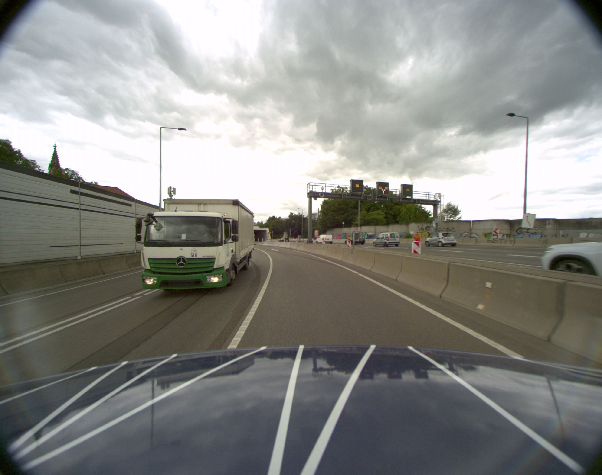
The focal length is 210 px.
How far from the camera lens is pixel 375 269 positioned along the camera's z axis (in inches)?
335

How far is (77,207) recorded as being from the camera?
1129 cm

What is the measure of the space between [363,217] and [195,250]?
4838 cm

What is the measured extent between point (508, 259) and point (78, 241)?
76.2 feet

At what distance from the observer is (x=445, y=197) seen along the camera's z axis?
1120 inches

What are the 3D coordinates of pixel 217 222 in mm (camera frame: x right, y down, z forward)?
(-2478, -497, 6168)

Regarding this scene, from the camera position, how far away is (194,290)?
5.91m

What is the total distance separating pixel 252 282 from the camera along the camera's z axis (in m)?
8.29

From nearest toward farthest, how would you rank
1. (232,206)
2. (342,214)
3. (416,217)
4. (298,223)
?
(232,206), (416,217), (342,214), (298,223)

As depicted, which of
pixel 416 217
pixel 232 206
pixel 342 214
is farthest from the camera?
pixel 342 214

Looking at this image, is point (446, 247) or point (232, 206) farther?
point (446, 247)

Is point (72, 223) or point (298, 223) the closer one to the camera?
point (72, 223)

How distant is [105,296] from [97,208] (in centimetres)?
878

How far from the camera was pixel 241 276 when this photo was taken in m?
9.71

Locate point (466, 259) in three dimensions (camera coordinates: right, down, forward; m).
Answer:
(9.44, 1.13, 12.13)

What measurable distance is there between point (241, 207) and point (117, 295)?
5182mm

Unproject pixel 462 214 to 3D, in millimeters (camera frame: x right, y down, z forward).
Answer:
(50437, -8001, 66360)

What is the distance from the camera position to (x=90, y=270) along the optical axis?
34.8 ft

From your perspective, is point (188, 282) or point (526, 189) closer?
point (188, 282)

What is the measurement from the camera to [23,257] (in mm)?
8907

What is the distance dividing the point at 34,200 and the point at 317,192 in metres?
19.8

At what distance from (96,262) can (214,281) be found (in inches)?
377

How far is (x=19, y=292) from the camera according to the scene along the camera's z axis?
7525 mm
